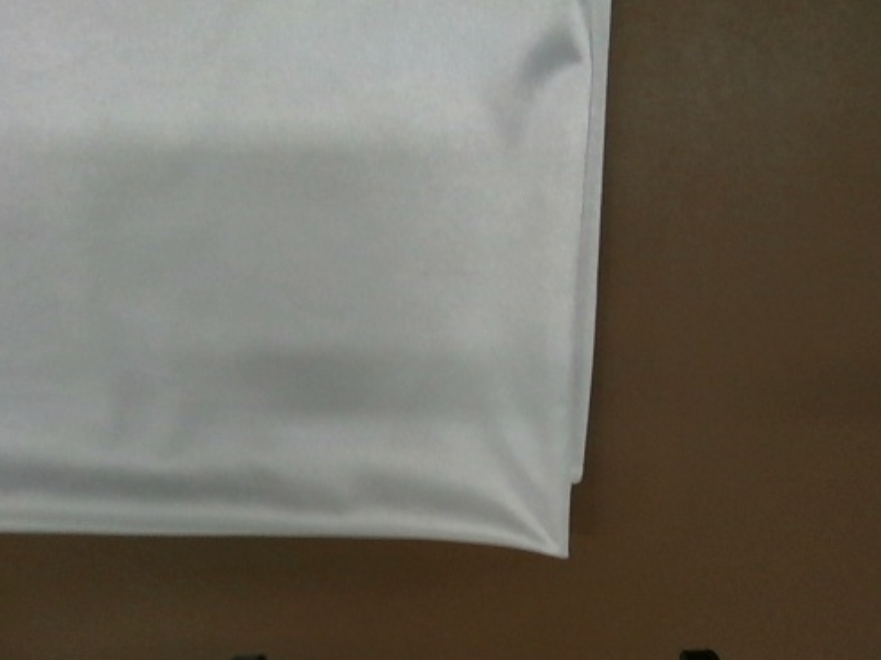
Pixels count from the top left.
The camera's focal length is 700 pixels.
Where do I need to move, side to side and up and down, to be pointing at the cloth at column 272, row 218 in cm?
The lateral and vertical move bringing the gripper in line with the cloth is 11.1 cm to the left and 13.1 cm up.
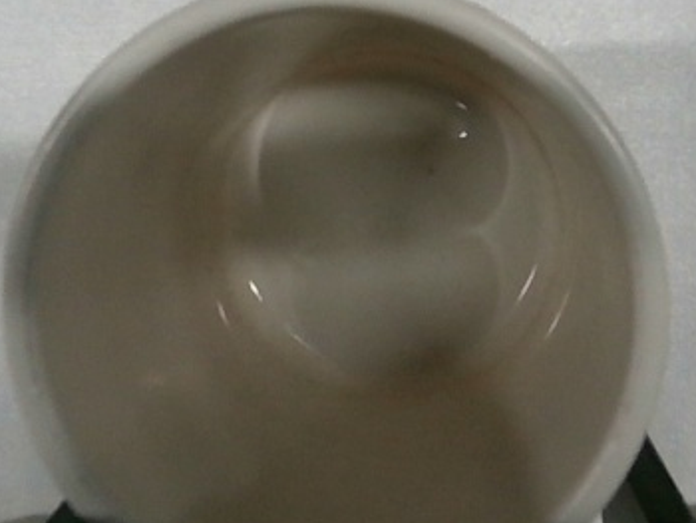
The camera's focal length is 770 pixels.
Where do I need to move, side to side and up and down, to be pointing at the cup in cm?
The lateral and vertical move bringing the gripper in line with the cup is 1.2 cm to the left and 2.6 cm up.
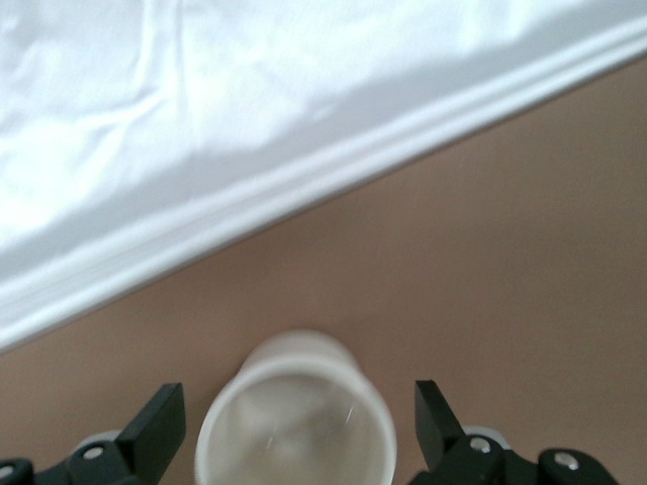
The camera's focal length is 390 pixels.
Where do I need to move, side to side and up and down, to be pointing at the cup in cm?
The lateral and vertical move bringing the gripper in line with the cup is 0.6 cm to the left and 7.0 cm down.
